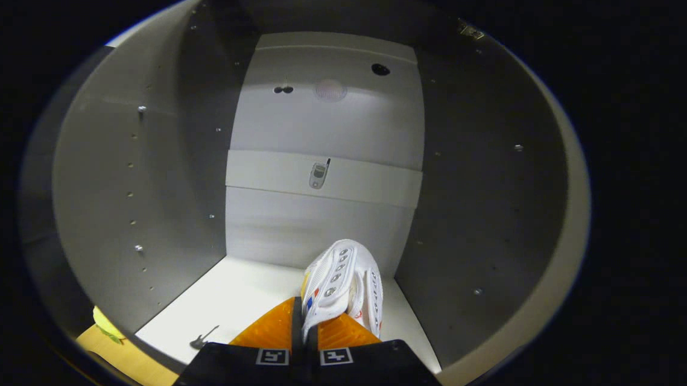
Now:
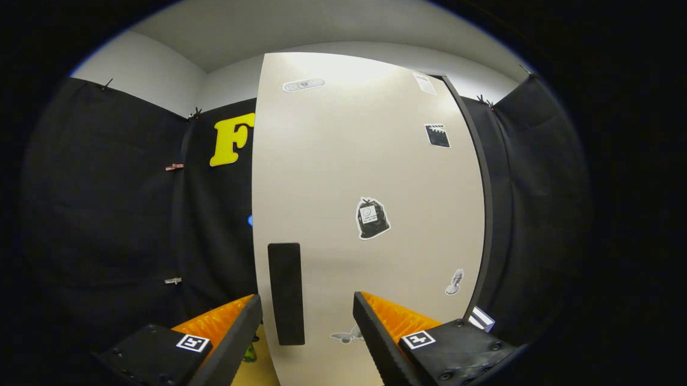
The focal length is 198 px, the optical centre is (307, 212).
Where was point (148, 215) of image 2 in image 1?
out of view
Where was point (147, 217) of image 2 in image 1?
out of view
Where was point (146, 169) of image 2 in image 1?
out of view
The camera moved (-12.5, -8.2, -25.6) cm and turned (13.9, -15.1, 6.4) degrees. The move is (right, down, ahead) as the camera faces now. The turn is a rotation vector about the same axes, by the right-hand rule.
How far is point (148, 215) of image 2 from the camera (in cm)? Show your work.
Same point in image 1: out of view, so can't triangulate
Depth ~ 69.1 cm
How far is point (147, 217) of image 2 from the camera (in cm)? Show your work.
Same point in image 1: out of view, so can't triangulate
Depth ~ 68.6 cm
